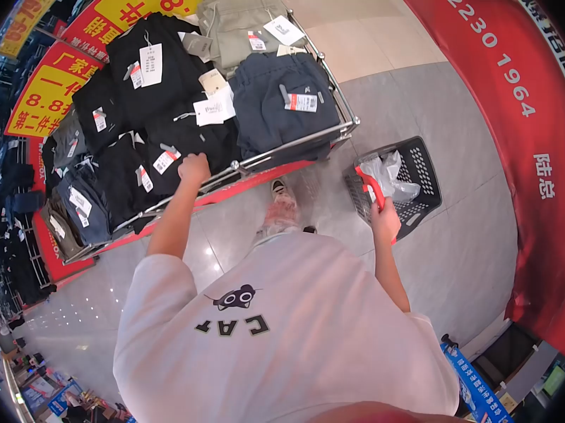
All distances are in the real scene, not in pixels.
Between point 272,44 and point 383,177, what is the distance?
951 millimetres

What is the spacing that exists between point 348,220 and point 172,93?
1245 mm

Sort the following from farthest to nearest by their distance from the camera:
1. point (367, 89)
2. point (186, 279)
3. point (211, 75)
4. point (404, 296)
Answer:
point (367, 89), point (211, 75), point (404, 296), point (186, 279)

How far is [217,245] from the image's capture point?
144.8cm

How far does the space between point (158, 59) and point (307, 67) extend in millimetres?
458

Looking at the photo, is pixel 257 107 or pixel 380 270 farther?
pixel 257 107

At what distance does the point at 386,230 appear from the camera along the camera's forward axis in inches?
21.76

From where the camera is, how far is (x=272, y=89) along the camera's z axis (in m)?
0.524

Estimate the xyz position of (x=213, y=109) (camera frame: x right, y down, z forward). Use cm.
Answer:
(-20.7, -30.8, 57.9)

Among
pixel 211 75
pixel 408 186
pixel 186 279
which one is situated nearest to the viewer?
pixel 186 279

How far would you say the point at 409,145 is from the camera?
1.002 metres

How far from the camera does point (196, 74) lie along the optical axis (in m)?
0.511

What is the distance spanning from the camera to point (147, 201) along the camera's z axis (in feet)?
2.028

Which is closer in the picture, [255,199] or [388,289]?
[388,289]

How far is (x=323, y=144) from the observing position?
2.140 feet

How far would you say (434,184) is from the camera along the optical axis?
91.9 cm

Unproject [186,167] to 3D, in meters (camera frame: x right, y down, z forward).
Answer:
(-0.243, -0.111, 0.505)

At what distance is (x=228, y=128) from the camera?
60.1 centimetres

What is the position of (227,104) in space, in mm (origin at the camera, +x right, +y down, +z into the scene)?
(-167, -328, 592)

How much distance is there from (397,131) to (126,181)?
1654mm

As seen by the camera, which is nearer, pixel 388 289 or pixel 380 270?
pixel 388 289

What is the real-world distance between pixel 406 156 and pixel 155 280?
1.285 m

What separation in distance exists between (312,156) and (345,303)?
52.0 cm
